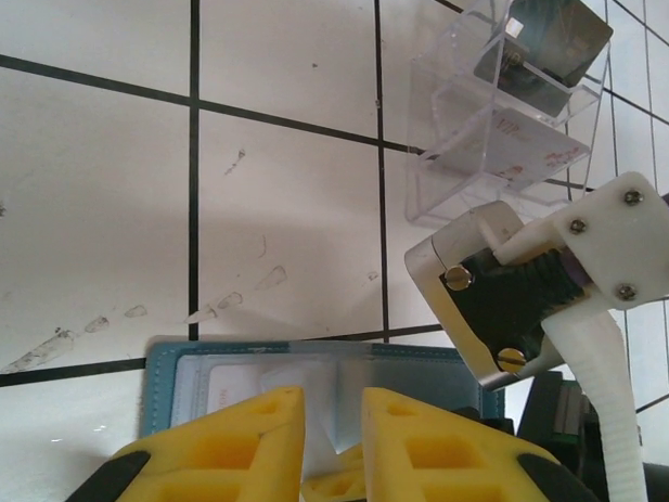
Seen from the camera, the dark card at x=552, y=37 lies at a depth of 23.0 cm.
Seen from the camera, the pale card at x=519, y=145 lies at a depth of 23.5 cm.
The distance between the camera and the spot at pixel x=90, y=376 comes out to 14.3 cm.
